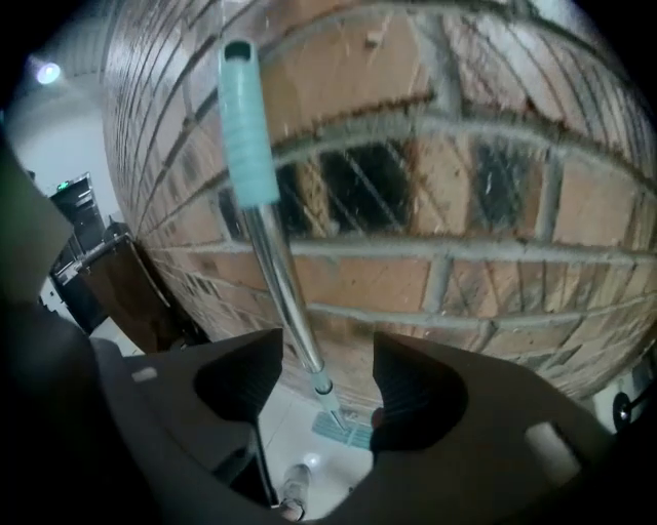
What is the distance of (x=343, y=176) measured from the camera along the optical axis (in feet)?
0.25

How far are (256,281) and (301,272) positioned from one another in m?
0.07

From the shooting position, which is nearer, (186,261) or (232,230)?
(232,230)

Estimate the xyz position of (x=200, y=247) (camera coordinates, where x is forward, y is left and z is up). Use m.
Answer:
(0.190, 0.190, 0.015)

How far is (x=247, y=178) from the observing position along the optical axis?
0.219 ft

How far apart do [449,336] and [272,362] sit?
13.6cm

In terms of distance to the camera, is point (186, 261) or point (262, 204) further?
point (186, 261)

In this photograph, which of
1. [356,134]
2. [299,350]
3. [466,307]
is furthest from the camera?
[299,350]

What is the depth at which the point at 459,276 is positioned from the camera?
0.252 feet

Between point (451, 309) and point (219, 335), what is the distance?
34.89 inches

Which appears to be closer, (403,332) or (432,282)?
(432,282)

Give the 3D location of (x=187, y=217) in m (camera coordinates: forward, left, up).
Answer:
(0.165, 0.196, 0.055)

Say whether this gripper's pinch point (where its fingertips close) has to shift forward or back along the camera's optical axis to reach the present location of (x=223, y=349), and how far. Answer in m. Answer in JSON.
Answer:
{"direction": "back", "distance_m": 0.056}

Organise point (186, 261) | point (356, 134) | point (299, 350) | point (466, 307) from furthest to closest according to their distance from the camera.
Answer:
point (186, 261) > point (299, 350) > point (466, 307) > point (356, 134)

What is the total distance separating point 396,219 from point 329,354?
20.4cm

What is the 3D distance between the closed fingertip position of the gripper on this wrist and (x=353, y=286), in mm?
41

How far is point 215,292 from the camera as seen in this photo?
0.27 metres

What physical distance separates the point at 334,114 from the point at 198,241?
23.3cm

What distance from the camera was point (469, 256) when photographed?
0.07 m

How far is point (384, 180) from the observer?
69mm

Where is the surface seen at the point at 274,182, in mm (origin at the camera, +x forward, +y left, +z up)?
(89, 35, 48)

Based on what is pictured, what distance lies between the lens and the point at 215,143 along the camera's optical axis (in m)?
0.09

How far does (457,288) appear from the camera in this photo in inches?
3.20

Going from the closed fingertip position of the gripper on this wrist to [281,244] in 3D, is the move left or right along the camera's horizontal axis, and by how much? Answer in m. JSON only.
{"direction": "left", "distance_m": 0.021}

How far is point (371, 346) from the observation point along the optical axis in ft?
0.49

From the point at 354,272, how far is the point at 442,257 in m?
0.06

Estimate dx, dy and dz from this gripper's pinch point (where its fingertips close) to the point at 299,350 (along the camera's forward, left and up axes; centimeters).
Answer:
(1.0, 1.8, -2.4)
